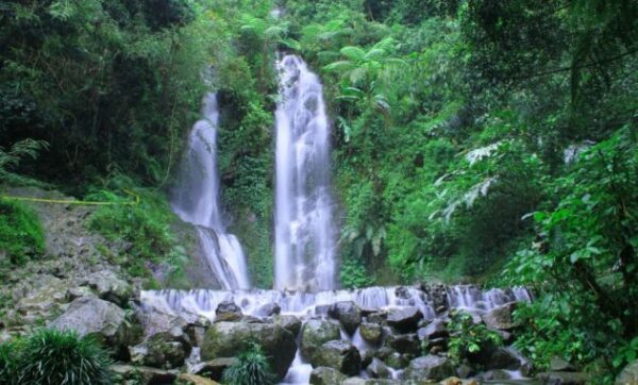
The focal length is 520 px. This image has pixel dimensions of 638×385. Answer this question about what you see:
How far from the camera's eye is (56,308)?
7922mm

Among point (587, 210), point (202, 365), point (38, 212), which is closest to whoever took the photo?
point (587, 210)

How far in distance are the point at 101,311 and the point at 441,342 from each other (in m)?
5.39

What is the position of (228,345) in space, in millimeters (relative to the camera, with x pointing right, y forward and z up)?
(-1338, 7609, -2245)

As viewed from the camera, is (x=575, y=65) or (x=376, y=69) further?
(x=376, y=69)

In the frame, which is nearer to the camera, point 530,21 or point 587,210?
point 587,210

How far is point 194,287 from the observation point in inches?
482

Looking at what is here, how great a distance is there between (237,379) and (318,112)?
14.2 m

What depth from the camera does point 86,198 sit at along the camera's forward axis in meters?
12.9

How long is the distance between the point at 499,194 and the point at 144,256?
802 centimetres

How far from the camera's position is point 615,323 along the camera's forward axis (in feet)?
13.9

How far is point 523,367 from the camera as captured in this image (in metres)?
7.86

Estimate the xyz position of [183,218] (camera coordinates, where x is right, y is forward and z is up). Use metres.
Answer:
(-4.35, 16.59, -0.84)

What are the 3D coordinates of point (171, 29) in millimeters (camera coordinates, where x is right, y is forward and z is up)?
(-4040, 14188, 4478)

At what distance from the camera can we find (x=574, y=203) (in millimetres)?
4098

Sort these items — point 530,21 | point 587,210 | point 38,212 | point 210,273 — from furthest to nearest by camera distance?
1. point 210,273
2. point 38,212
3. point 530,21
4. point 587,210

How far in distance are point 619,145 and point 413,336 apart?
5.65 meters

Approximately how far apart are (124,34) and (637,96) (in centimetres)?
1108

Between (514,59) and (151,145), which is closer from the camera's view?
(514,59)

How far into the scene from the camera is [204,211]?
17281 millimetres

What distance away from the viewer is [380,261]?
604 inches

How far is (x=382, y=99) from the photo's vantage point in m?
17.8

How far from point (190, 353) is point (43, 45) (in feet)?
26.3
